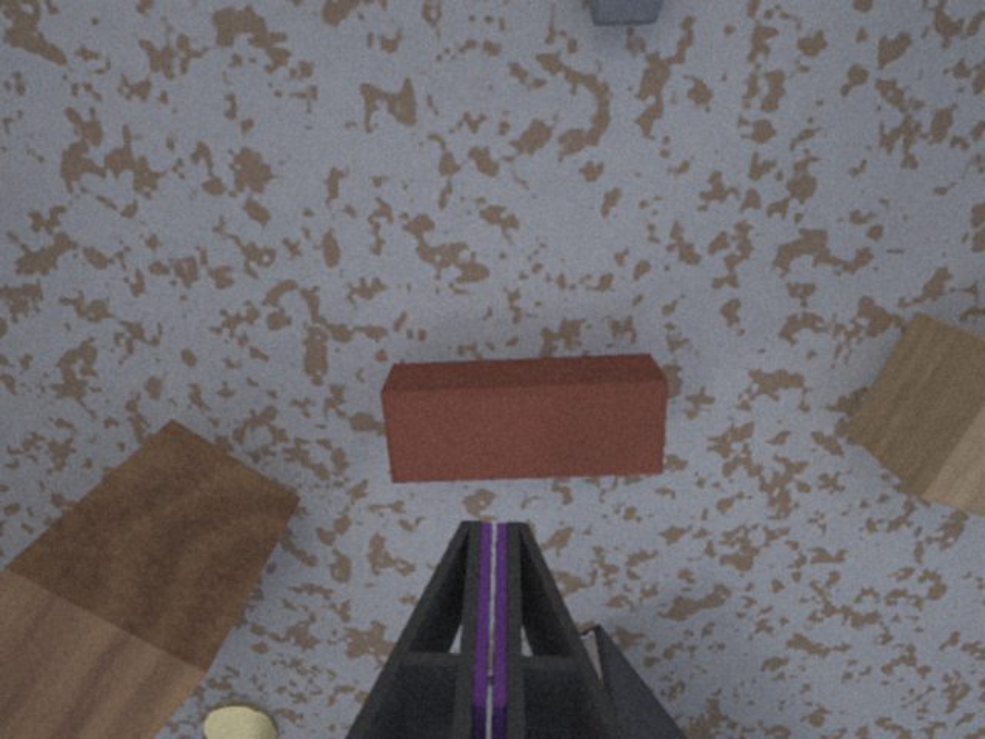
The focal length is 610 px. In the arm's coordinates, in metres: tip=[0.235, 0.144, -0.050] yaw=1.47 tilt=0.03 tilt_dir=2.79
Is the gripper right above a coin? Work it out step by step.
Coin: pixel (240, 721)
Going straight down, the gripper lands at: (495, 449)
Error right in the image ≈ -0.070 m
Error up in the image ≈ -0.086 m
Image right, in the arm's axes = (cos(yaw), sin(yaw)) = (cos(1.47), sin(1.47)) = (0.101, 0.995)
Image up, in the arm's axes = (-sin(yaw), cos(yaw)) = (-0.995, 0.101)
Move = error right * image right + error up * image up = -0.070 * (0.101, 0.995) + (-0.086) * (-0.995, 0.101) = (0.078, -0.078) m
Target = tip + move = (0.235, 0.144) + (0.078, -0.078) = (0.313, 0.066) m
Distance to move = sqrt(0.078^2 + (-0.078)^2) = 0.110 m
Lined up (within 0.02 m)? 0.110 >= 0.02, so no
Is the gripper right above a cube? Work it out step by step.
Cube: pixel (930, 413)
Going straight down, the gripper lands at: (495, 449)
Error right in the image ≈ 0.081 m
Error up in the image ≈ 0.021 m
Image right, in the arm's axes = (cos(yaw), sin(yaw)) = (cos(1.47), sin(1.47)) = (0.101, 0.995)
Image up, in the arm's axes = (-sin(yaw), cos(yaw)) = (-0.995, 0.101)
Move = error right * image right + error up * image up = 0.081 * (0.101, 0.995) + 0.021 * (-0.995, 0.101) = (-0.013, 0.083) m
Target = tip + move = (0.235, 0.144) + (-0.013, 0.083) = (0.222, 0.227) m
Distance to move = sqrt((-0.013)^2 + 0.083^2) = 0.084 m
Lined up (within 0.02 m)? 0.084 >= 0.02, so no
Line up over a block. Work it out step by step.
Block: pixel (525, 417)
Going straight down, the gripper lands at: (495, 449)
Error right in the image ≈ 0.005 m
Error up in the image ≈ 0.018 m
Image right, in the arm's axes = (cos(yaw), sin(yaw)) = (cos(1.47), sin(1.47)) = (0.101, 0.995)
Image up, in the arm's axes = (-sin(yaw), cos(yaw)) = (-0.995, 0.101)
Move = error right * image right + error up * image up = 0.005 * (0.101, 0.995) + 0.018 * (-0.995, 0.101) = (-0.017, 0.007) m
Target = tip + move = (0.235, 0.144) + (-0.017, 0.007) = (0.218, 0.151) m
Distance to move = sqrt((-0.017)^2 + 0.007^2) = 0.018 m
Lined up already (within 0.02 m)? 0.018 < 0.02, so yes
